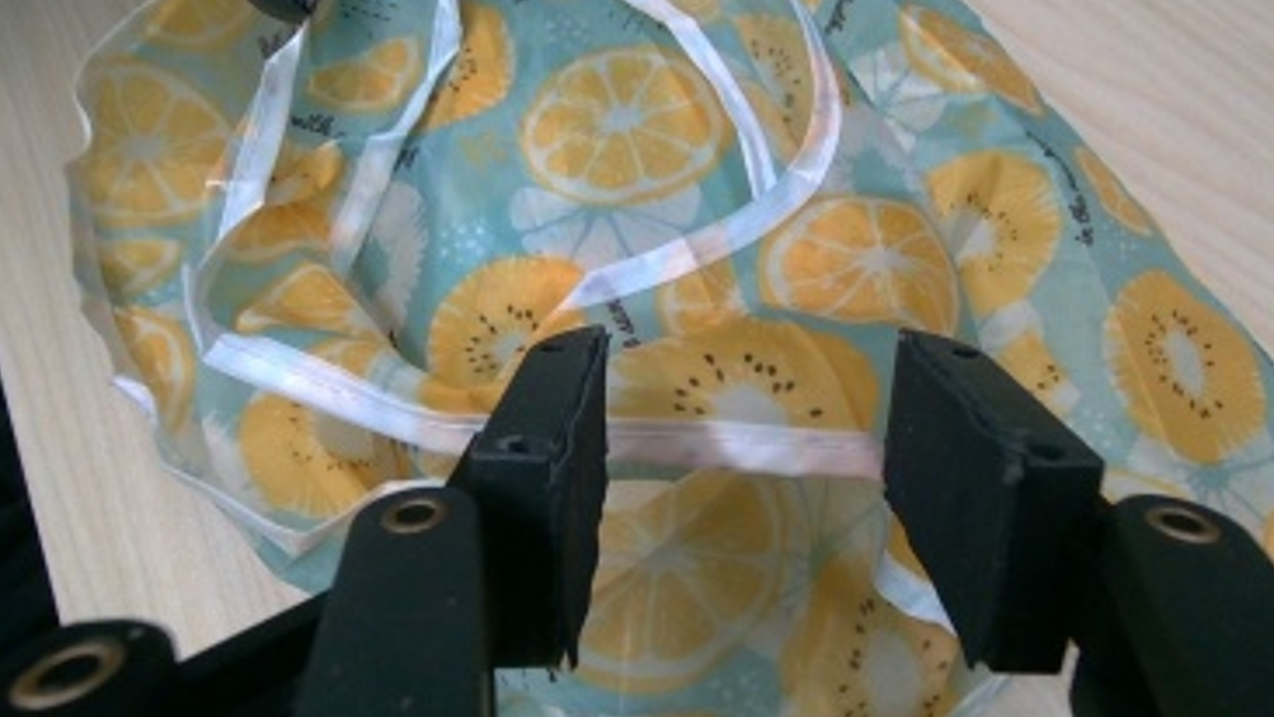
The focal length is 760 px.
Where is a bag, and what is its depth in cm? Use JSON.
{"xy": [677, 130], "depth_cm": 18.1}
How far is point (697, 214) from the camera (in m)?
0.171
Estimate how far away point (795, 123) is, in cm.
18.1
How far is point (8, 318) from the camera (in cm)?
25.0
